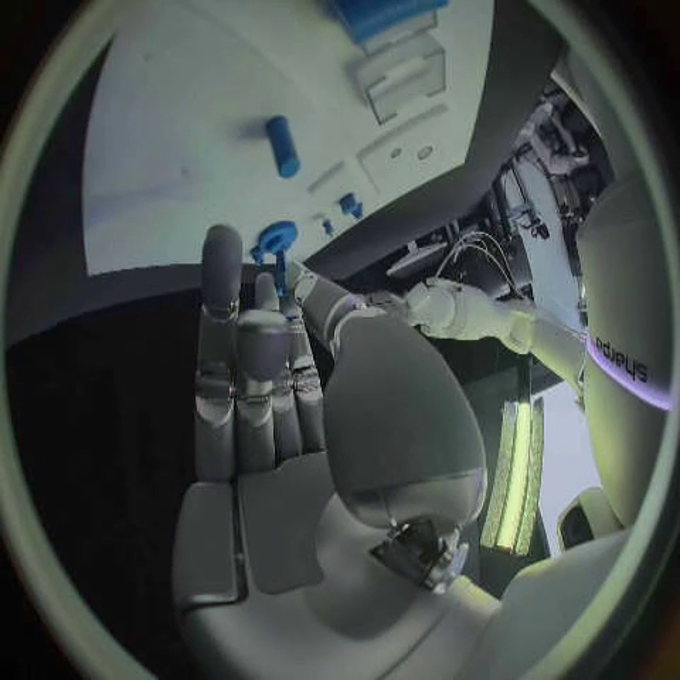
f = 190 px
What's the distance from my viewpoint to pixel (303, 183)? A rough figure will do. 19 cm
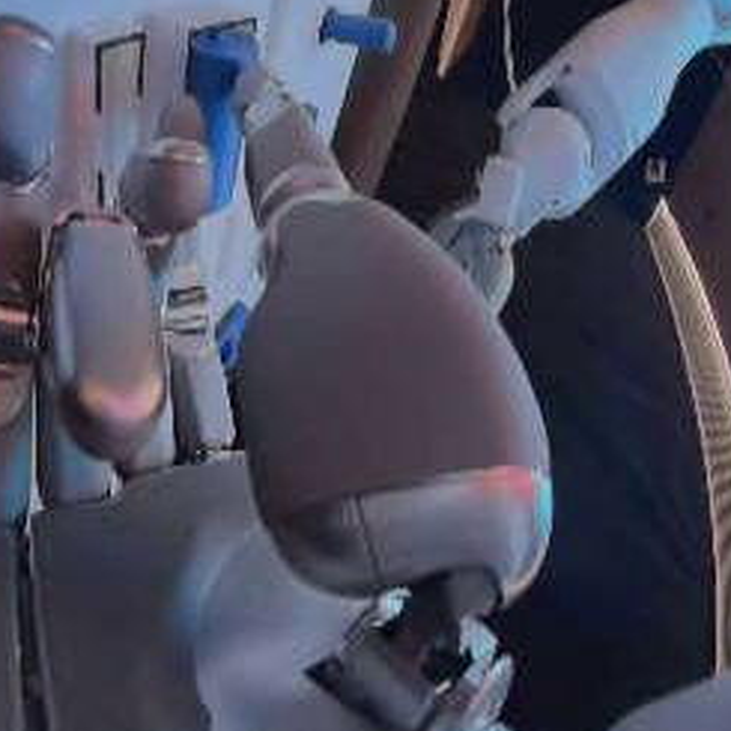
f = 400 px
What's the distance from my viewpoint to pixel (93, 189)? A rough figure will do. 11 cm
